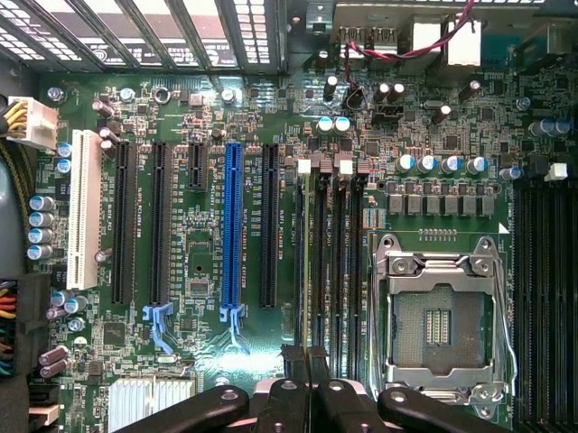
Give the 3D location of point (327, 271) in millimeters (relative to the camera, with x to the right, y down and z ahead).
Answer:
(22, 29, 201)

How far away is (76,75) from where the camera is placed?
205mm

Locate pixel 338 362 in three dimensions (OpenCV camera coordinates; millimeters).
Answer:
(28, 79, 199)

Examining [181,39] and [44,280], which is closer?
[181,39]

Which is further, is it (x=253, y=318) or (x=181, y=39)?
(x=253, y=318)

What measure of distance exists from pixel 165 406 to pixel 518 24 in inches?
10.87

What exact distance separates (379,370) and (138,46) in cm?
21.5

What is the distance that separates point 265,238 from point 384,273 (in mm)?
69

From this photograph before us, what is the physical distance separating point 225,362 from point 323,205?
0.10 meters

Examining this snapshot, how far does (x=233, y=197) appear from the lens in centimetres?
19.7

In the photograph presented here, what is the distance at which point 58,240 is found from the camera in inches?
7.94

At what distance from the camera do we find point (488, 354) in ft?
0.65

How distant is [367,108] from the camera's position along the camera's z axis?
205 millimetres

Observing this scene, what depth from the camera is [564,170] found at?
0.18 metres

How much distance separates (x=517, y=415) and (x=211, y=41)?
10.19 inches

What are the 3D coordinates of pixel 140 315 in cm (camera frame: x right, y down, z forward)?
(-8.4, 5.4, 20.1)

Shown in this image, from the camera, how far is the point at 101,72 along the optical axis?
20.5cm

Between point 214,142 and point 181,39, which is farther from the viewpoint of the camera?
point 214,142

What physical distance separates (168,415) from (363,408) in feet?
0.15

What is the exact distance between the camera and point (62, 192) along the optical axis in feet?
0.66

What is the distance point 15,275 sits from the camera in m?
0.18
